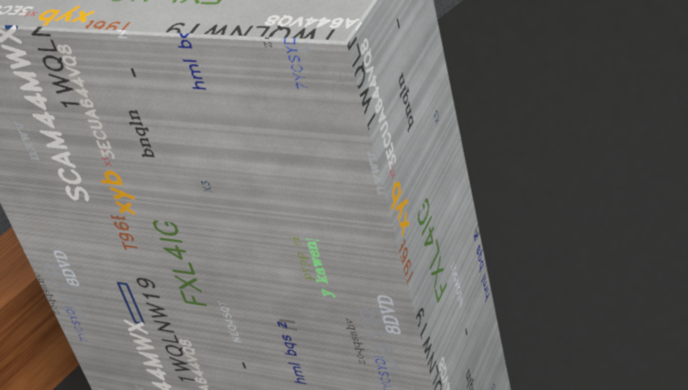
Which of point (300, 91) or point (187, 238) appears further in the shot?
point (187, 238)

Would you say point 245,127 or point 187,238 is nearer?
point 245,127

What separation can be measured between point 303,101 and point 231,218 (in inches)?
2.48

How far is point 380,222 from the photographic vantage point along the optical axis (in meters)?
0.390

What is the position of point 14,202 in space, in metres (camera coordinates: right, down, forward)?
(-0.116, 0.003, 0.458)

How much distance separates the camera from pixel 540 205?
24.05 inches

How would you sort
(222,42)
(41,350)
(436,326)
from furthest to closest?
(41,350) → (436,326) → (222,42)

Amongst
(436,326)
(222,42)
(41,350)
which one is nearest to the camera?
(222,42)

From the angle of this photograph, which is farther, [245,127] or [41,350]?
[41,350]

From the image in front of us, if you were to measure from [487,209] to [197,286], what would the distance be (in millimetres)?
208

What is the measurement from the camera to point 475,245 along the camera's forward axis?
457mm

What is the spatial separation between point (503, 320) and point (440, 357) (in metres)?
0.127

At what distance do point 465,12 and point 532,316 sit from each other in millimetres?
257

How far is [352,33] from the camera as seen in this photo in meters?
0.353

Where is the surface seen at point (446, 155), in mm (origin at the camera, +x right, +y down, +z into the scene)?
(34, -13, 424)

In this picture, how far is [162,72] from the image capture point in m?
0.385

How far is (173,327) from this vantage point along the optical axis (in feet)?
1.543

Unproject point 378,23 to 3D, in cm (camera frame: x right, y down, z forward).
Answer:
(1.0, -4.8, 36.7)

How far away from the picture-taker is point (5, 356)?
55.8 centimetres

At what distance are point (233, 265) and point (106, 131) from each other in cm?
6.1

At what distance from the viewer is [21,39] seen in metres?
0.400

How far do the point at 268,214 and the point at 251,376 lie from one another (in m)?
0.087

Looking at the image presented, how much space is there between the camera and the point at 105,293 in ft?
1.551
